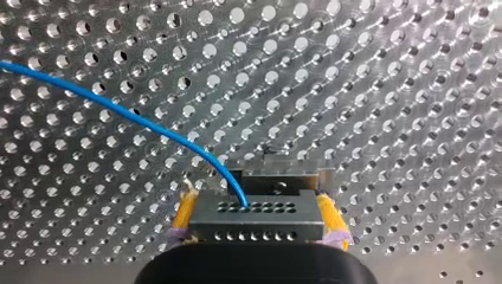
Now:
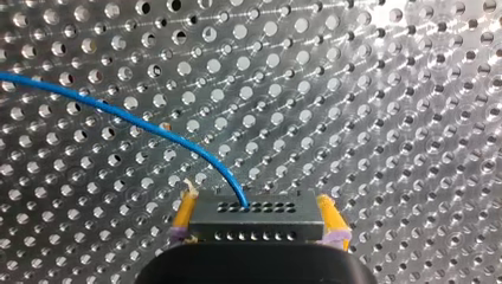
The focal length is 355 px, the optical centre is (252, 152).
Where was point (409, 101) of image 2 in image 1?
[442, 60]
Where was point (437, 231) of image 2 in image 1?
[456, 195]
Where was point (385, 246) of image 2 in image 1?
[402, 208]
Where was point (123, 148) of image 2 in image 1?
[143, 102]
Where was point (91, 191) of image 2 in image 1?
[111, 144]
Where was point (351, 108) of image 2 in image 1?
[379, 66]
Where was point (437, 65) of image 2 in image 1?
[476, 22]
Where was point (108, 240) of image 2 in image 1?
[128, 193]
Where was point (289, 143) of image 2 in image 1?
[312, 101]
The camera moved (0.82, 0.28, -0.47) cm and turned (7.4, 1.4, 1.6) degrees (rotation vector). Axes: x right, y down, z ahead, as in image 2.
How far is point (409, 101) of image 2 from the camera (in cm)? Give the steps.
Match in image 1: (442, 60)
Lens distortion: small
Corrected for the turn = (442, 60) rotated by (-7.4, -1.4, -1.6) degrees = (424, 104)
Parallax in x = 424 − 409 = 15 px
Pixels from centre = 424 − 252 = 172 px
Depth = (focal length × move right − pixels from centre × move ahead) ÷ parallax = (355 × 0.82 − 172 × (-0.47)) ÷ 15 = (291.1 − (-80.84)) ÷ 15 = 371.94 ÷ 15 = 24.8 cm
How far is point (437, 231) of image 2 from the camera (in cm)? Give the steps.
Match in image 1: (456, 195)
Lens distortion: small
Corrected for the turn = (456, 195) rotated by (-7.4, -1.4, -1.6) degrees = (451, 236)
Parallax in x = 451 − 437 = 14 px
Pixels from centre = 451 − 252 = 199 px
Depth = (focal length × move right − pixels from centre × move ahead) ÷ parallax = (355 × 0.82 − 199 × (-0.47)) ÷ 14 = (291.1 − (-93.53)) ÷ 14 = 384.63 ÷ 14 = 27.5 cm
